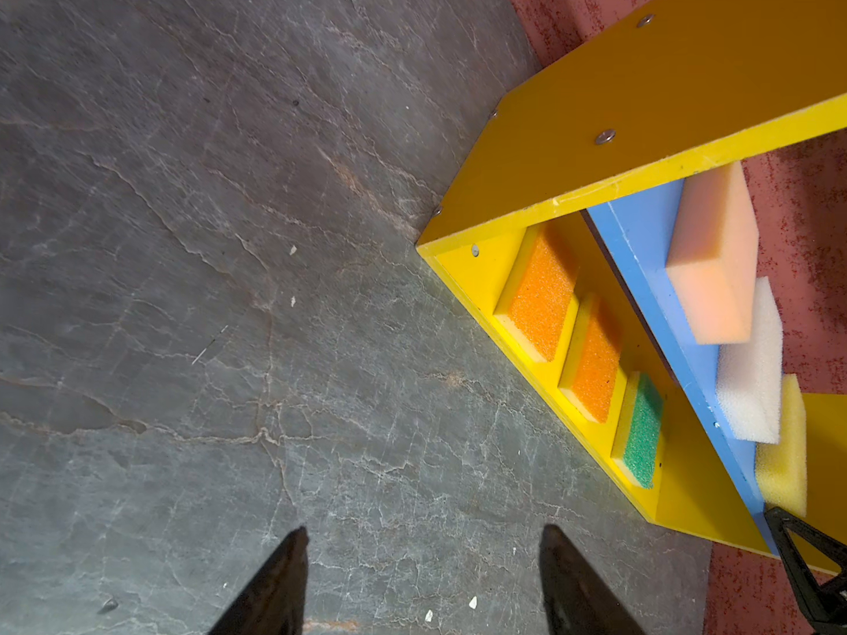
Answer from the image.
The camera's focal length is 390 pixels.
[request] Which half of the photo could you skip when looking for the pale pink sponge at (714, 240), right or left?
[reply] left
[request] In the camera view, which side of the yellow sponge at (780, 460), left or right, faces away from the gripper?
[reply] right
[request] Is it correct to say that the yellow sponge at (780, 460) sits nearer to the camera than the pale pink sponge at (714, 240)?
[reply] no
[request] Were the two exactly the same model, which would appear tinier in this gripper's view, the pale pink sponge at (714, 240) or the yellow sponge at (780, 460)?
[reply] the yellow sponge
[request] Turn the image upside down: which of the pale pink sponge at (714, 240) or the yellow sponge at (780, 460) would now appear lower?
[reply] the pale pink sponge
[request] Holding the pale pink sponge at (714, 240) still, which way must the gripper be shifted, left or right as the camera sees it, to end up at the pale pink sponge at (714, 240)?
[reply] right
